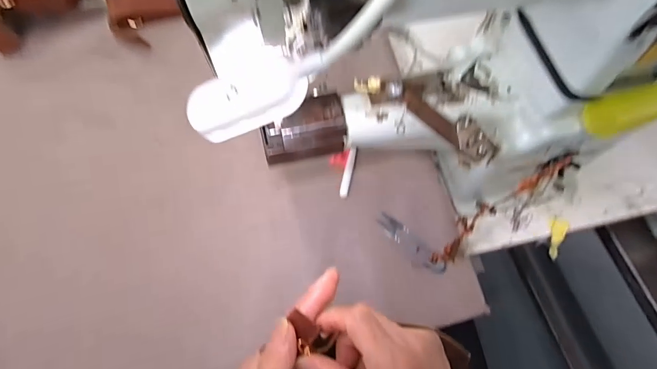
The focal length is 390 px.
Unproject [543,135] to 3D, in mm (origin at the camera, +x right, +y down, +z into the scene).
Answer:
(218, -49, 391)

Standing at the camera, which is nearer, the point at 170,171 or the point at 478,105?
the point at 478,105

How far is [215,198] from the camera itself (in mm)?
523

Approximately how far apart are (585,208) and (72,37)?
32.00 inches

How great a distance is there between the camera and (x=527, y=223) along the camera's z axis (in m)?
0.536

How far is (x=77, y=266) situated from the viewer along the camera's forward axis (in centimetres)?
48.3

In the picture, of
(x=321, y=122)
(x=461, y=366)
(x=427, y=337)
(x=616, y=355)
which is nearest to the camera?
(x=427, y=337)

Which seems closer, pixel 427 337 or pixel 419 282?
pixel 427 337

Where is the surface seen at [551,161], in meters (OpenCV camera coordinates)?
(0.258, -0.027, 0.448)

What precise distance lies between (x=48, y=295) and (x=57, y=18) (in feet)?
1.395

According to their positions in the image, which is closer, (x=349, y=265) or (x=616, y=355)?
(x=349, y=265)

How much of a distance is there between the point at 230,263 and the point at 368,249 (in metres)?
0.174

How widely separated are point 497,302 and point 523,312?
2.99 inches

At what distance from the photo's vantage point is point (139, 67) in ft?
1.993

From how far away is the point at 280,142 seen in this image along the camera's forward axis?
1.239 ft

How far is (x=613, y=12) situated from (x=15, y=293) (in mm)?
659

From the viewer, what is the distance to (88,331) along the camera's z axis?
0.455 m

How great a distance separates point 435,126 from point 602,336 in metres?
1.225

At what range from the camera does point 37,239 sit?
481mm

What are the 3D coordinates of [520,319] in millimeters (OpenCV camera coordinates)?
(568, 399, 1142)

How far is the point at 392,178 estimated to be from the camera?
0.519 metres

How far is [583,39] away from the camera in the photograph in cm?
31.7

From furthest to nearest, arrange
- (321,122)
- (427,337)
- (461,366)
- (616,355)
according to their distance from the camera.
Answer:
(616,355), (461,366), (321,122), (427,337)
